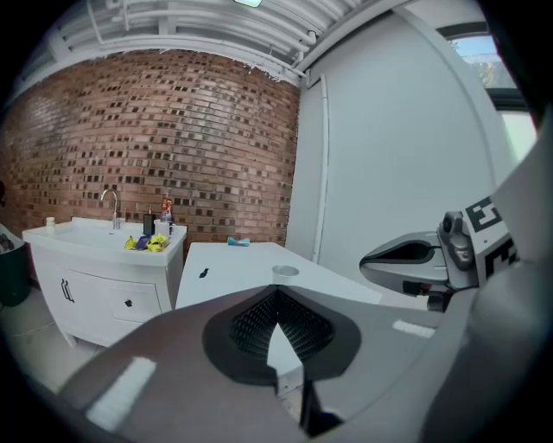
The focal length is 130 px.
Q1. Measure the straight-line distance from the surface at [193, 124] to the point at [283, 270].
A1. about 112.7 centimetres

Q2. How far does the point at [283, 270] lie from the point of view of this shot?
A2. about 36.1 centimetres

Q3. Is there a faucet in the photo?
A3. Yes, there is.

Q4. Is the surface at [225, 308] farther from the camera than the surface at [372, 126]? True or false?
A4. false

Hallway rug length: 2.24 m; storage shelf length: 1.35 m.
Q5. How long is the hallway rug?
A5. 2.24 m

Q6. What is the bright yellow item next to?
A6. The bright yellow item is next to the sink, on the white cabinet's top.

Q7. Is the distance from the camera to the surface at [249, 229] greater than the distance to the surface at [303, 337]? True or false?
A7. true

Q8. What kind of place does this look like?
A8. It looks like an indoor room with a brick wall, a sink cabinet and a white table.

